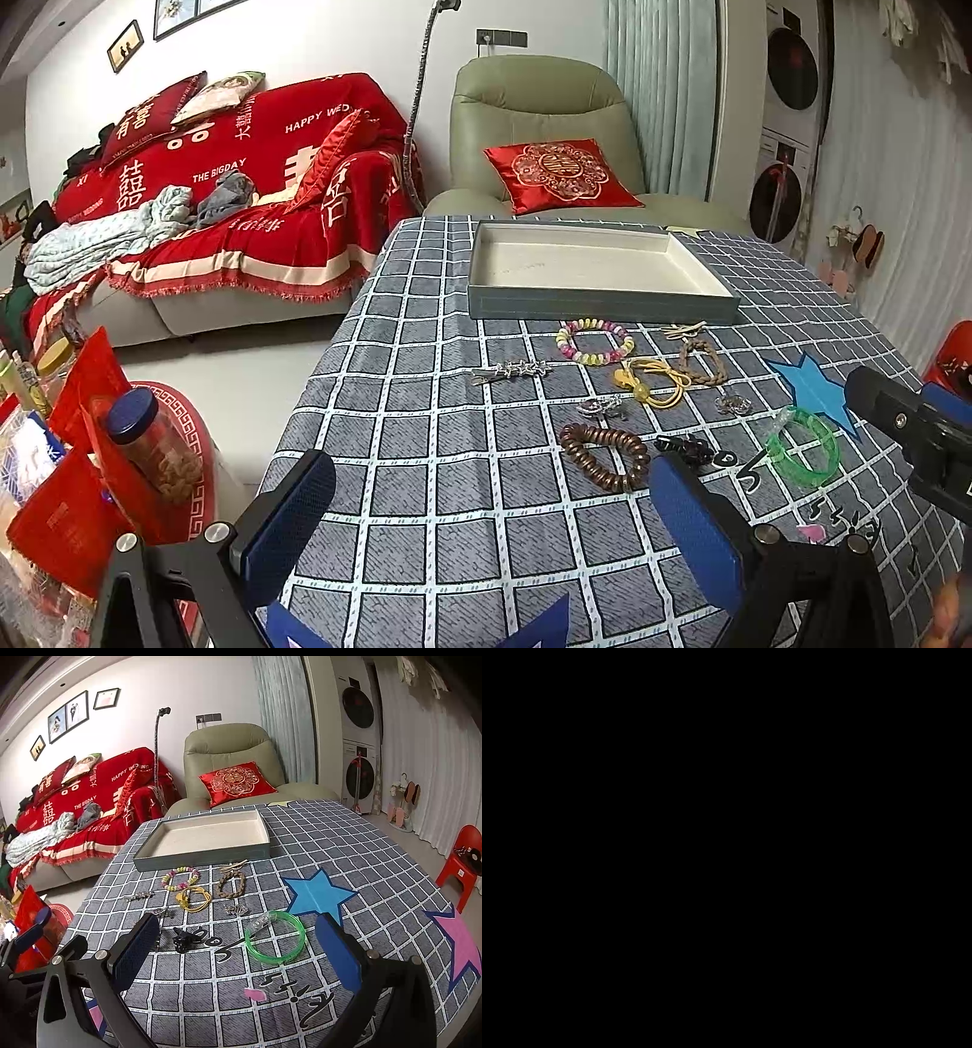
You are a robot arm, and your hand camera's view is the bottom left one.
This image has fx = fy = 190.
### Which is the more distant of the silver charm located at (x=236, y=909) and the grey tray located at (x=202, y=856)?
The grey tray is deeper.

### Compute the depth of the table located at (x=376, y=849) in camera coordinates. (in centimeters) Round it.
About 34 centimeters from the camera.

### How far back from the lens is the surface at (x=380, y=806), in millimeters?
The depth is 1826 millimeters.

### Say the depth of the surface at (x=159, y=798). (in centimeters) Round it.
It's 100 centimeters away.

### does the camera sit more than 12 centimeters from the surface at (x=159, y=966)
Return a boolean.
True

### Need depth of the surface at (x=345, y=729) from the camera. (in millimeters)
Roughly 1244 millimeters from the viewpoint.

